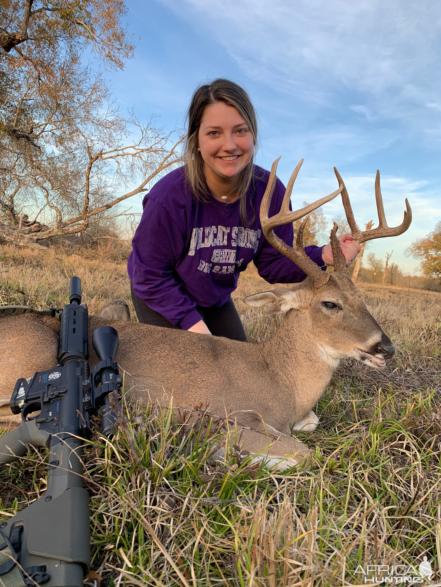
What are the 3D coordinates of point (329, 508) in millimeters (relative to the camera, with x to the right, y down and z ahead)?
(553, 1097, 1949)

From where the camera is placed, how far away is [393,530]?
189 centimetres

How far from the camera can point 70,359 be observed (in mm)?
2309

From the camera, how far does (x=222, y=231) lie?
383 centimetres

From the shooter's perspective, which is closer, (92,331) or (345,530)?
(345,530)

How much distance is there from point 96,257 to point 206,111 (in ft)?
36.4

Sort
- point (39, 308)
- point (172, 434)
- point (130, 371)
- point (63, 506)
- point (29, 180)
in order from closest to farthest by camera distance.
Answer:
point (63, 506)
point (172, 434)
point (130, 371)
point (39, 308)
point (29, 180)

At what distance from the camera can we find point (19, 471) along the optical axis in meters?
2.07

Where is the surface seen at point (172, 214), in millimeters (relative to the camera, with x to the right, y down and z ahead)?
(-456, -743, 3604)

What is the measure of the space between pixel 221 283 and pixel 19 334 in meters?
2.19

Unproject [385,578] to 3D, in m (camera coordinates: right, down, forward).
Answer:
(0.64, 1.11, 1.49)

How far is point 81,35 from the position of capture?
16.3 m

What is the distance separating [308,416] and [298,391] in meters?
0.27

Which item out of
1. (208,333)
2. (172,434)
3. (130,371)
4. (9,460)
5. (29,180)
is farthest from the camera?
(29,180)

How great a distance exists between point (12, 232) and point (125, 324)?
37.3 ft

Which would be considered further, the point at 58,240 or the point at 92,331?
the point at 58,240

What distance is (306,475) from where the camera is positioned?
226 centimetres

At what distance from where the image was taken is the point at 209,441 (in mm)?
2168

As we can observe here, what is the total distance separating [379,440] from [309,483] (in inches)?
24.8

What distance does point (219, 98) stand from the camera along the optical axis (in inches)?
135

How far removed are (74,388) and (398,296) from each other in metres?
13.9

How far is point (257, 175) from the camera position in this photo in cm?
418

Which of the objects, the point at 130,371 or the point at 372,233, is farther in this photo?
the point at 372,233
